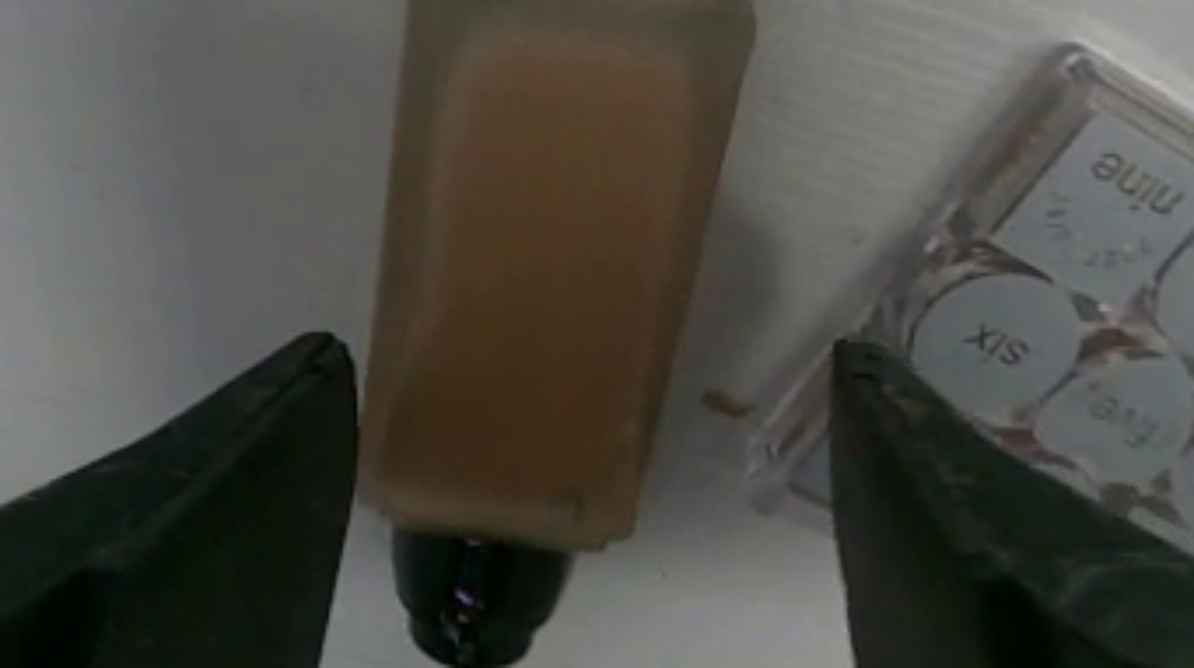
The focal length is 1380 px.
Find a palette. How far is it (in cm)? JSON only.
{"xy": [1160, 316], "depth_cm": 16.2}
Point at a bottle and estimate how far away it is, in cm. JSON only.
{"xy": [575, 47], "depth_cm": 12.6}
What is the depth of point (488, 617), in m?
0.170
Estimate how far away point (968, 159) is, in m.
0.163
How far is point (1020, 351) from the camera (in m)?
0.165
